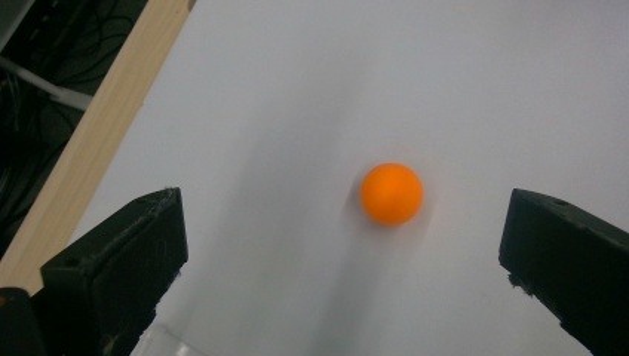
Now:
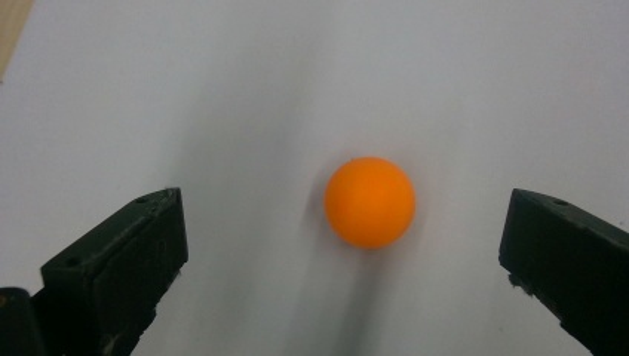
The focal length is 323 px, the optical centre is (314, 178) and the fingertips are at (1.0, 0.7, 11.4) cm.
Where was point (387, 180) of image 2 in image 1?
[404, 179]
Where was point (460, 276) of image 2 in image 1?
[464, 267]
